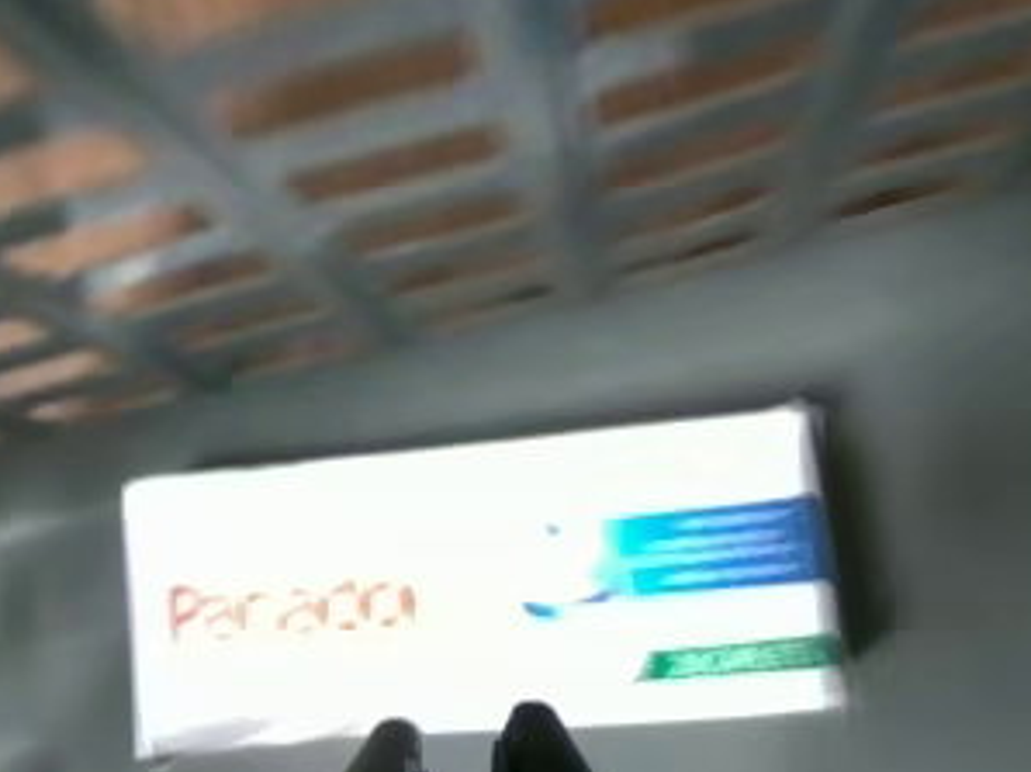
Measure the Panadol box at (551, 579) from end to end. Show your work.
True size ≈ 12.1 cm
Edges: (132, 614), (828, 556)
Size in pixels = √((828 − 132)² + (614 − 556)²) = 698 px
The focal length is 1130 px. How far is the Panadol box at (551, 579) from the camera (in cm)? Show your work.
Distance = focal length × true size ÷ size in pixels = 1130 × 12.1 ÷ 698 = 19.6 cm
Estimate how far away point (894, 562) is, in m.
0.20
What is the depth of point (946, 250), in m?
0.21
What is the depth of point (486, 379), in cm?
21.6
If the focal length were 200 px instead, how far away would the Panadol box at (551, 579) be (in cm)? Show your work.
Distance = focal length × true size ÷ size in pixels = 200 × 12.1 ÷ 698 = 3.5 cm
